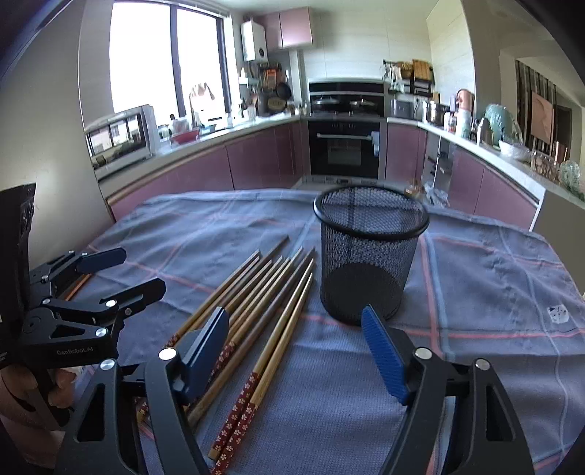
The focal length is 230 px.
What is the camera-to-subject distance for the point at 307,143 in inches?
87.22

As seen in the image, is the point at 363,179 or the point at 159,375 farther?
the point at 363,179

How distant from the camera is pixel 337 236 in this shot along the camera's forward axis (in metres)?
0.140

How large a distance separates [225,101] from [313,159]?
3.849 ft

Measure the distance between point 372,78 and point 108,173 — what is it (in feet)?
8.984

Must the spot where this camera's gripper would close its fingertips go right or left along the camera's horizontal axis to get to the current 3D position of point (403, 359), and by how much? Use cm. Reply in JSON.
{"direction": "right", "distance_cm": 3.9}

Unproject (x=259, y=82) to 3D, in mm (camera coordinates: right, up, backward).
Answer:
(-400, 1975, -2031)

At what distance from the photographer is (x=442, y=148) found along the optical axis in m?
1.214

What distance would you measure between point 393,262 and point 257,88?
2689 mm

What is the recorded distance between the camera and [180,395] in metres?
0.056

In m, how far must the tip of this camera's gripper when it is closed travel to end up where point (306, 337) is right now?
0.061

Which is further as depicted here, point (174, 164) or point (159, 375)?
point (174, 164)

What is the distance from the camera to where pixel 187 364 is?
6.7 cm

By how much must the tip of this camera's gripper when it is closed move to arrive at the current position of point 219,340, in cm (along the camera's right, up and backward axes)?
(-3.6, -0.4, 3.5)

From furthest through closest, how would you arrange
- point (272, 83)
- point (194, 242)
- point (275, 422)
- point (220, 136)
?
point (272, 83), point (220, 136), point (194, 242), point (275, 422)

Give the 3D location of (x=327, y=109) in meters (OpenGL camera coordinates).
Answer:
(0.364, 1.578, -2.085)

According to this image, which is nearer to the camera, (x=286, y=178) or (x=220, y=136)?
(x=220, y=136)

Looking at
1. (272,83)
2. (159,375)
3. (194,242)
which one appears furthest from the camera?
(272,83)

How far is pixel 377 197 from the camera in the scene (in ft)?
0.596

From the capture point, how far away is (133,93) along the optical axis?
91.1cm

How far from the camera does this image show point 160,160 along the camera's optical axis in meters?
0.687

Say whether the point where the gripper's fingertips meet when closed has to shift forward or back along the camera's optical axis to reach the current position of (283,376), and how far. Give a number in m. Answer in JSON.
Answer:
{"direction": "forward", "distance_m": 0.023}

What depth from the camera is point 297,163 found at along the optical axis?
2308 mm

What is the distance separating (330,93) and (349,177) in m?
1.060

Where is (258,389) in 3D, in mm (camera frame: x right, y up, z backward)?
(-26, -100, -141)

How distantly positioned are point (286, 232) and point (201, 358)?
0.249 meters

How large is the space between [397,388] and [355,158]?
2.423 metres
